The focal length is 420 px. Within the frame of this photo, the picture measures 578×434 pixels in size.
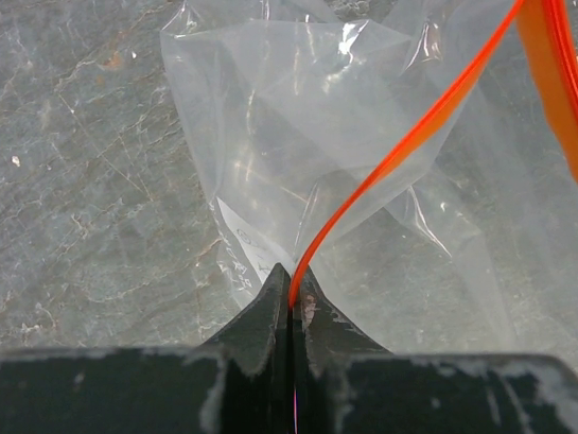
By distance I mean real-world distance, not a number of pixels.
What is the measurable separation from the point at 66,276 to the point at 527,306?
1.206 feet

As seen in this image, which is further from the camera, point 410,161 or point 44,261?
point 44,261

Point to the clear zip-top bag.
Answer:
[302, 124]

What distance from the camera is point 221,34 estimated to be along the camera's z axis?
32.0 cm

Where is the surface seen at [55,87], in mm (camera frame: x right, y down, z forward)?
(-200, -111, 356)

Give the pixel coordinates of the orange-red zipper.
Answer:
(430, 124)

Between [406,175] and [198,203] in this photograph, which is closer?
[406,175]

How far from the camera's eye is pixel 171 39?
0.33 meters

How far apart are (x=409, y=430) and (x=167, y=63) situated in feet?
1.15

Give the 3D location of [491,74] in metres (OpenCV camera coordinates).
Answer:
(0.141, -0.099, 0.283)

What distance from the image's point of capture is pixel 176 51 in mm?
330

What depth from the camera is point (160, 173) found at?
0.34 m

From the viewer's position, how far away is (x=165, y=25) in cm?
33.1

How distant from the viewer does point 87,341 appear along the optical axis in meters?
0.36

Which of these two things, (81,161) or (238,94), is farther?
(81,161)

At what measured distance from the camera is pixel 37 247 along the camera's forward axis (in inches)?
14.37

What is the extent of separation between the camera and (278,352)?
7.5 cm

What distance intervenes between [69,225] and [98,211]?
0.101 ft

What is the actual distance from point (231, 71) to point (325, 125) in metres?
0.08
